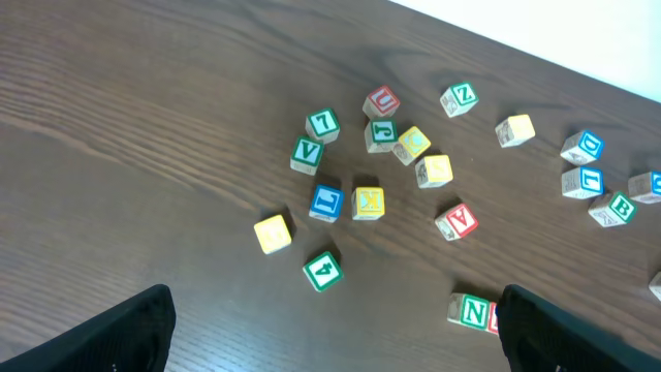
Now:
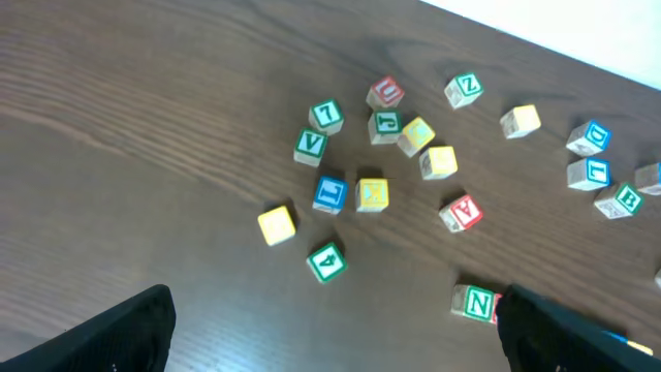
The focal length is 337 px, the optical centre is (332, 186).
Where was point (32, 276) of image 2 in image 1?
[26, 285]
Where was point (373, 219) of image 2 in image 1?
[369, 227]
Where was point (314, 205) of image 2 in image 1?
[310, 213]
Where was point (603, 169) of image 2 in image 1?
[597, 178]
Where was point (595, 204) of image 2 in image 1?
[589, 212]
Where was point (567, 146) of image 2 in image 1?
[561, 154]
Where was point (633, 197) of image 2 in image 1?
[626, 206]
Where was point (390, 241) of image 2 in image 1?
[387, 249]
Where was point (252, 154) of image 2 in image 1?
[249, 162]
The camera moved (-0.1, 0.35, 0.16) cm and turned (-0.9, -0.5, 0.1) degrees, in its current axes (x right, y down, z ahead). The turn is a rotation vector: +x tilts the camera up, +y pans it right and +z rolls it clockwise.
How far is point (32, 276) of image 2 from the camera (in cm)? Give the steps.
Same point in image 1: (26, 285)
Lens distortion: small
Corrected for the turn = (26, 285) rotated by (0.9, 0.5, -0.1) degrees = (33, 279)
Parallax in y = 279 - 276 = 3 px, too small to triangulate
Depth ≈ 32.7 cm
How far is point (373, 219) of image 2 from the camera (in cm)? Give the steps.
Same point in image 1: (369, 227)
Lens distortion: small
Corrected for the turn = (369, 227) rotated by (0.9, 0.5, -0.1) degrees = (372, 222)
Parallax in y = 222 - 219 = 3 px, too small to triangulate
Depth ≈ 38.5 cm
